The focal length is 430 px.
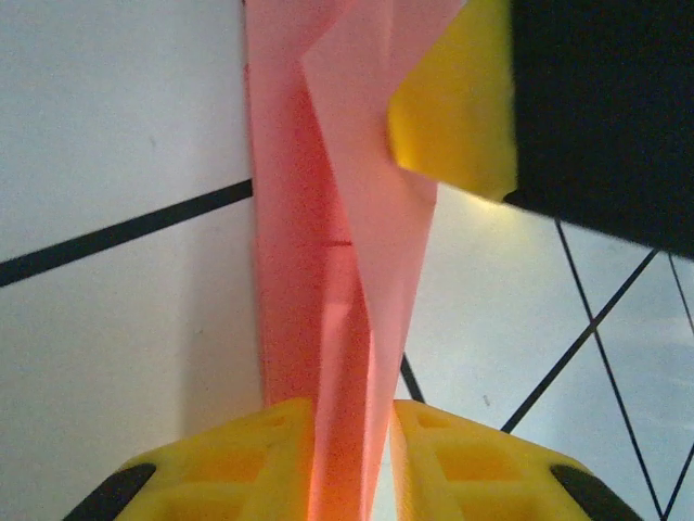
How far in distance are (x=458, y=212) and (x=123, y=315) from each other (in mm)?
102

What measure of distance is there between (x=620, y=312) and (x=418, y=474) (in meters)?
0.179

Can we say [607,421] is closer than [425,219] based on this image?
No

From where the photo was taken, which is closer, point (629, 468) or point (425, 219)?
point (425, 219)

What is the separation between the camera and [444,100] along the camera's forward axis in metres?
0.078

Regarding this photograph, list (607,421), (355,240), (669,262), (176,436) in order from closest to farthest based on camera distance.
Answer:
(176,436)
(355,240)
(607,421)
(669,262)

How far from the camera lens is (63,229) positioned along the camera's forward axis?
0.078 m

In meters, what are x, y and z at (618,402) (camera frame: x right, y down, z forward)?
(0.119, 0.060, 0.185)

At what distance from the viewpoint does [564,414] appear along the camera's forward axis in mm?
160

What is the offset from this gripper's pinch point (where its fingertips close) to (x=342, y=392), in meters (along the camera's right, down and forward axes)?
(-0.002, -0.004, 0.007)

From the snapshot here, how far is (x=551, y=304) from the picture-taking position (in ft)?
0.539

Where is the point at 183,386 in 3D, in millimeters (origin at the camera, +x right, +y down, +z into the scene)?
(-32, 25, 86)

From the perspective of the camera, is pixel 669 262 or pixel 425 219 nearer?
pixel 425 219

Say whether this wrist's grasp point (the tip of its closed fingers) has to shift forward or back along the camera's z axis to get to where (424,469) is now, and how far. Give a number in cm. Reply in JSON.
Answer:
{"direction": "back", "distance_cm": 3.1}

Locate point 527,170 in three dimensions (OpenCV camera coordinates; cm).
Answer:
(2.8, -1.4, 6.6)

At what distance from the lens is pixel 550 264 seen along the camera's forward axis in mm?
168

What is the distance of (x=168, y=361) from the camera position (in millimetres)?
85

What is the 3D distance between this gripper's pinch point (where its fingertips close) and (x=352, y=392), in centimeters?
0.9

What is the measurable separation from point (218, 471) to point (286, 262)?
45 mm

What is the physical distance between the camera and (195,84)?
0.312 feet

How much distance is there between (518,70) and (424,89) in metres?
0.023

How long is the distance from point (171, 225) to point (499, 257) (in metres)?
0.109

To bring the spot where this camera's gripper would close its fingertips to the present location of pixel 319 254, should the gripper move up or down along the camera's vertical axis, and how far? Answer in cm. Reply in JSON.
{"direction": "up", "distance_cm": 3.6}

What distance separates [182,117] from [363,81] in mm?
50

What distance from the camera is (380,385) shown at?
0.107 m

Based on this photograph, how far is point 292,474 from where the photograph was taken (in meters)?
0.062

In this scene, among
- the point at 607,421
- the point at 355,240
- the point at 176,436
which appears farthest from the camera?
the point at 607,421
